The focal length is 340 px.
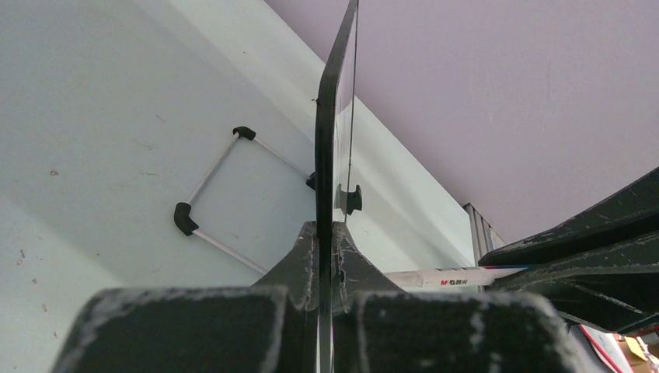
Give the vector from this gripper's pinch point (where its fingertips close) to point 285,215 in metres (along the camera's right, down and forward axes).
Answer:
(-0.045, 0.010, 0.185)

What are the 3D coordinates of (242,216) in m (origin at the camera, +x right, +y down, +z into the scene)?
(-0.079, 0.026, 0.296)

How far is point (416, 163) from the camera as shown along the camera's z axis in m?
0.725

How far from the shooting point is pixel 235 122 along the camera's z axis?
371 mm

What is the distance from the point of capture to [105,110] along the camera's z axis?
10.39 inches

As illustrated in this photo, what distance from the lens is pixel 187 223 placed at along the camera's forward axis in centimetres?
24.8

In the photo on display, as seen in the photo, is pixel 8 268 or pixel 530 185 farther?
pixel 530 185

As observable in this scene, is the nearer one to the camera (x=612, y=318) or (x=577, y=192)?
(x=612, y=318)

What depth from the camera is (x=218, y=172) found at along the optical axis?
30.7 centimetres

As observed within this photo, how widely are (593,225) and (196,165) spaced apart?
0.286 meters

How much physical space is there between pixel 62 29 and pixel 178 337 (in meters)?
0.364

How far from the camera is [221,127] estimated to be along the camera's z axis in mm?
348

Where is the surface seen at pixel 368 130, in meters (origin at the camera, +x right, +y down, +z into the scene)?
(0.071, -0.110, 0.647)

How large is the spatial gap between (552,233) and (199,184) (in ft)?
0.833

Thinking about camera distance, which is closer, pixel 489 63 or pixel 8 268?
pixel 8 268

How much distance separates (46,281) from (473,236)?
26.78 inches

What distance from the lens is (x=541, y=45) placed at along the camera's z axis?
0.622m

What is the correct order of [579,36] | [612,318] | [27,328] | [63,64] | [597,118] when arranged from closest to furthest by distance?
1. [27,328]
2. [612,318]
3. [63,64]
4. [579,36]
5. [597,118]

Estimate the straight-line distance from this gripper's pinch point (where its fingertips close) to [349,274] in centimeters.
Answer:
6.3

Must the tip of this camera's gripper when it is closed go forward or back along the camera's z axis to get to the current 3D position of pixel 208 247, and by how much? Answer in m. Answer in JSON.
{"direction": "forward", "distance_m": 0.105}

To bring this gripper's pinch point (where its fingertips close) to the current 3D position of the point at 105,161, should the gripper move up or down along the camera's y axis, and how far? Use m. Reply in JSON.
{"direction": "up", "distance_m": 0.037}

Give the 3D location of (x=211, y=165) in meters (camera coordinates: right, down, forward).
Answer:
(-0.111, -0.020, 0.308)

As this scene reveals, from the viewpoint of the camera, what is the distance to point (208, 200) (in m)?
0.280

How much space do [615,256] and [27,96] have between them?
368mm

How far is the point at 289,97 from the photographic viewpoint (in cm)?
49.9

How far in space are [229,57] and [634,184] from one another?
0.441m

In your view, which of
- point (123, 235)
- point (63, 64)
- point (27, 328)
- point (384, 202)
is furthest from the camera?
point (384, 202)
